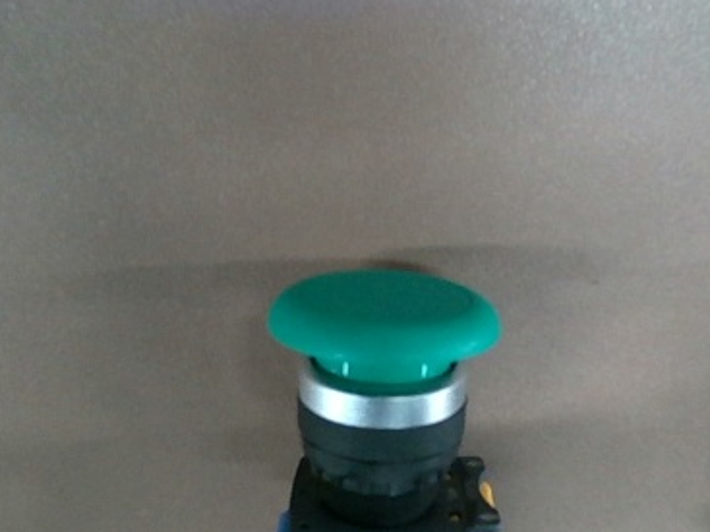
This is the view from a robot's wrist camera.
The actual distance between the spot at (293, 107) and the green-capped button at (384, 428) is close to 59 mm.
The scene depth at the spot at (117, 74) is 136 mm.
In camera coordinates, the green-capped button at (384, 428) has a depth of 117 mm.
The depth of the spot at (293, 107) is 137 mm.
The camera sees the spot at (685, 258) at a depth of 142 mm.
